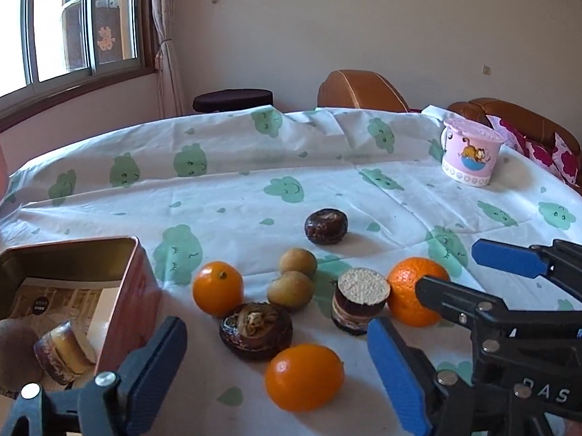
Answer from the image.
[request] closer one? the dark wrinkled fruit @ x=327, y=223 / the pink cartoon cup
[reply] dark wrinkled fruit
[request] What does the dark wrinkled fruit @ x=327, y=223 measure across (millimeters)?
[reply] 36
